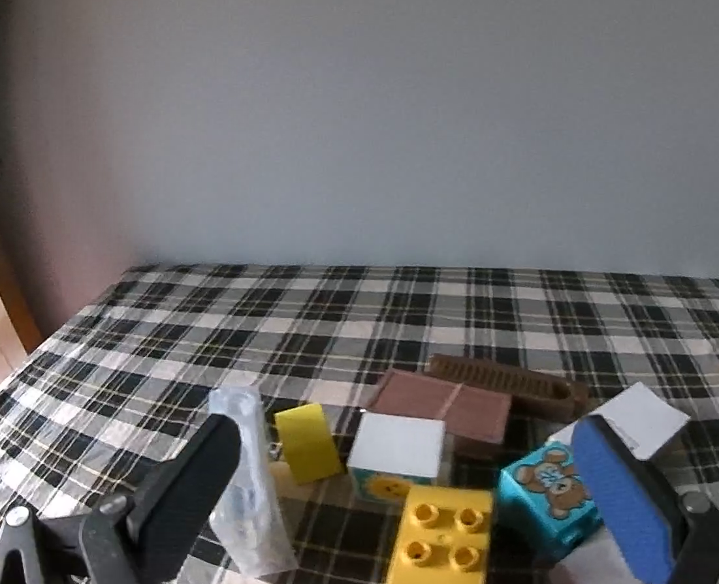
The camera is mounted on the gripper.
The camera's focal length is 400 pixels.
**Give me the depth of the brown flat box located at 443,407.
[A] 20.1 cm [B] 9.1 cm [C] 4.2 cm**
[A]

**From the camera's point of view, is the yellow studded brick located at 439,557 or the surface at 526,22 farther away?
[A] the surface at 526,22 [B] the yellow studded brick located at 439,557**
[A]

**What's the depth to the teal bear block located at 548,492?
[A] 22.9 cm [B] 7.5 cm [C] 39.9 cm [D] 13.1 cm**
[D]

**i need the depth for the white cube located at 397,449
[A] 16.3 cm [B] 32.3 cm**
[A]

